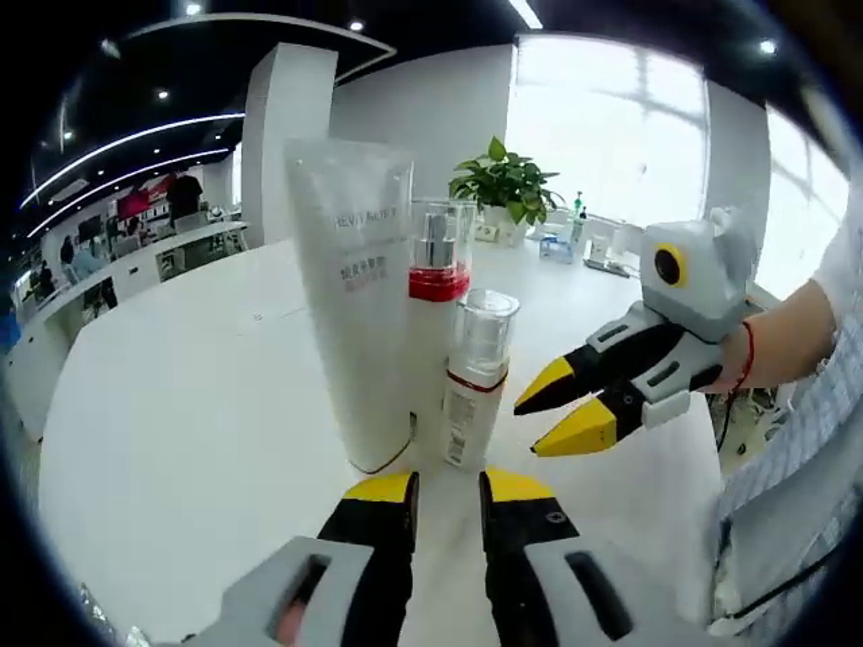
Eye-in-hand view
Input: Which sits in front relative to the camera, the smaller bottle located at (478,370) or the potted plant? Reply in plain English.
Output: The smaller bottle is closer.
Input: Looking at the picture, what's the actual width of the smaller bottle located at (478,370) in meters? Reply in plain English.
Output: 0.031 metres
